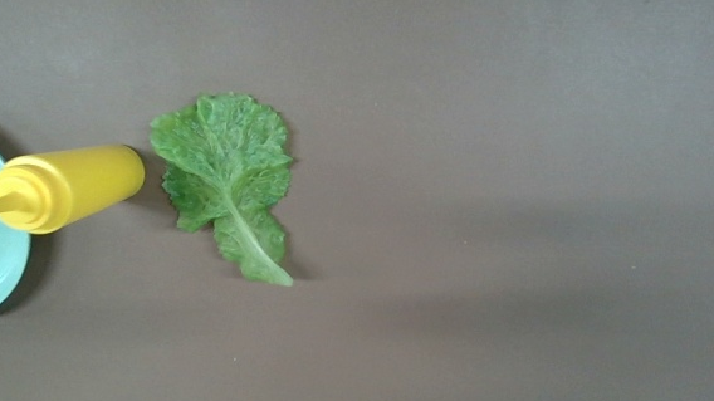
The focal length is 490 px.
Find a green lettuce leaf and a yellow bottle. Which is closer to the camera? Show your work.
Green lettuce leaf: pixel (221, 146), depth ≈ 40.7 cm
Yellow bottle: pixel (40, 192), depth ≈ 28.3 cm
Depths: 28.3 < 40.7
Closer to the camera: yellow bottle
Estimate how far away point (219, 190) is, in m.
0.410
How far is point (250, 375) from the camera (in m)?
0.479
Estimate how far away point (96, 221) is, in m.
0.441
